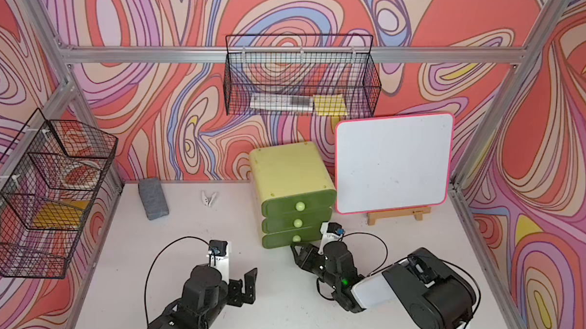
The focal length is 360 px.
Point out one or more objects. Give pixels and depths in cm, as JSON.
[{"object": "top green drawer", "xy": [303, 202], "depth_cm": 90.5}, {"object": "yellow green drawer cabinet", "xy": [293, 180], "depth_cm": 93.0}, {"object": "grey sponge block", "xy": [156, 205], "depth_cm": 114.1}, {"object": "wooden easel stand", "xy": [419, 213], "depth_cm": 108.6}, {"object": "pink framed whiteboard", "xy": [391, 166], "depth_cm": 103.4}, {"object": "white clip", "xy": [207, 200], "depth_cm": 114.3}]
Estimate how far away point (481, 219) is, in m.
1.138
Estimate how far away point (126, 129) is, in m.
1.096
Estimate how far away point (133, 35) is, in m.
0.886
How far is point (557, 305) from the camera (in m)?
0.836
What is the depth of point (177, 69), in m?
0.960
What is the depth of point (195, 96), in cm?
101.6
